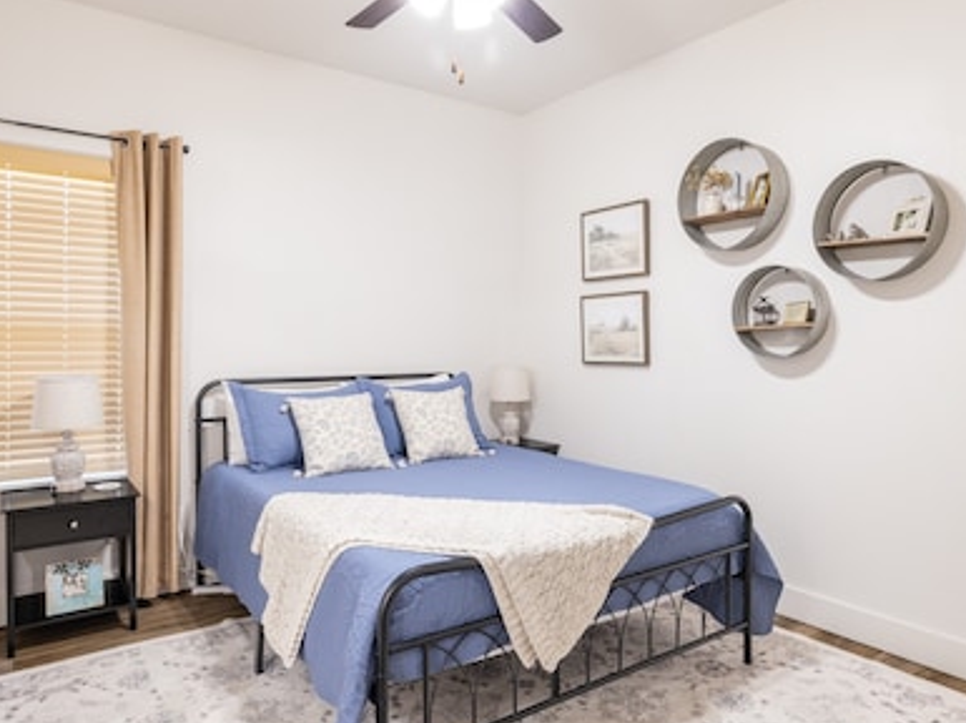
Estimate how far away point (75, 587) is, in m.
3.197
